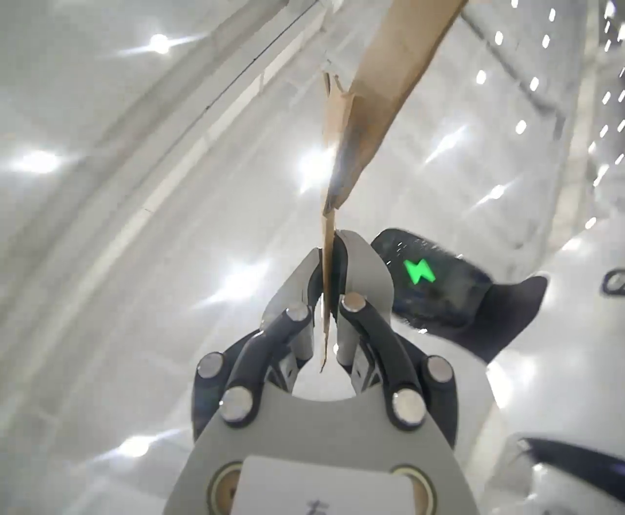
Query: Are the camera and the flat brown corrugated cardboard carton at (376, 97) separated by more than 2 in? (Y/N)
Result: Y
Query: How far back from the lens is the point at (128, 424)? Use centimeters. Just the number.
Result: 338.9
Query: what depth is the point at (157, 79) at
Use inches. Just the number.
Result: 122.2
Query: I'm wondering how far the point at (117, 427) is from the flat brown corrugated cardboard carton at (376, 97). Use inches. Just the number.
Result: 213.8
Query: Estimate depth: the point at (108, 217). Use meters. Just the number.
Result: 3.201
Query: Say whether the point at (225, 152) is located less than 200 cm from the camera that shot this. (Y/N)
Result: N
